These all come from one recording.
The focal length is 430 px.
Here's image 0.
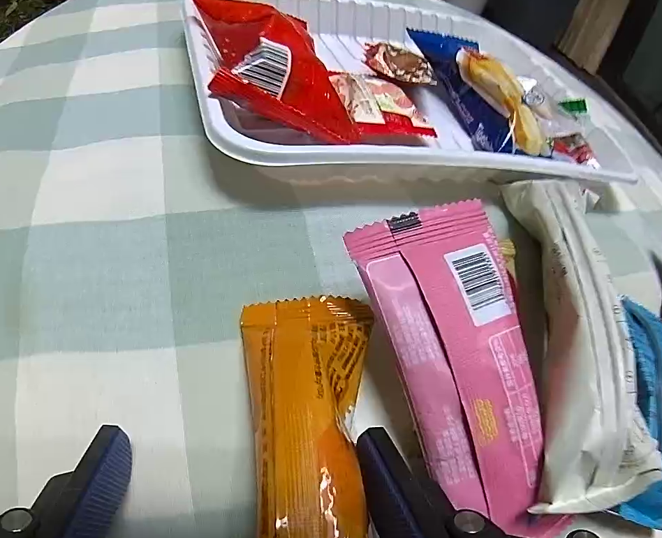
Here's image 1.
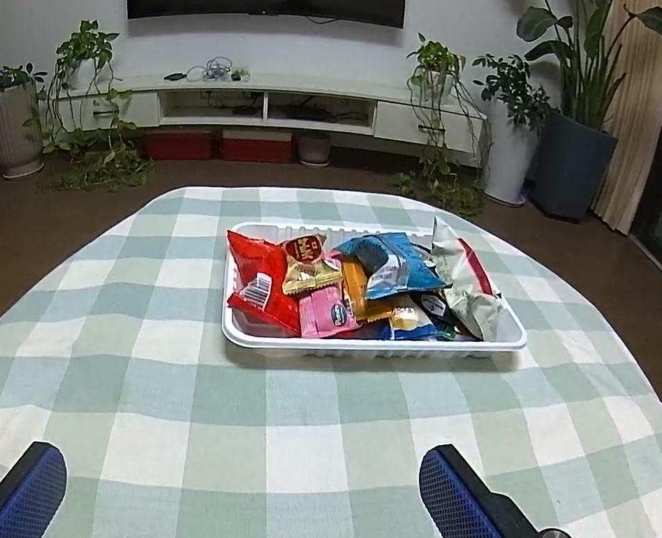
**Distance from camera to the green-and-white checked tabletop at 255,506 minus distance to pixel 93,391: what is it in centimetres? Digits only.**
-5.4

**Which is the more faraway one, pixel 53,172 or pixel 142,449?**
pixel 53,172

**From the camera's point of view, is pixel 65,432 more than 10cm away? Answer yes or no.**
Yes.

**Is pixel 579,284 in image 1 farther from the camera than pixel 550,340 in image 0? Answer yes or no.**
Yes.

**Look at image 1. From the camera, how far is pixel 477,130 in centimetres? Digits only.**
222.6

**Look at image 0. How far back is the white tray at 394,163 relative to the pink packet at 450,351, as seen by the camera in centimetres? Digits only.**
6.5

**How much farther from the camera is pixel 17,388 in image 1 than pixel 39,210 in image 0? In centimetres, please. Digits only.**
12.9

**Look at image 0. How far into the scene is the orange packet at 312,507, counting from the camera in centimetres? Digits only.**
10.3

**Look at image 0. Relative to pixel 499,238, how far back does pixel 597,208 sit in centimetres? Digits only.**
5.9

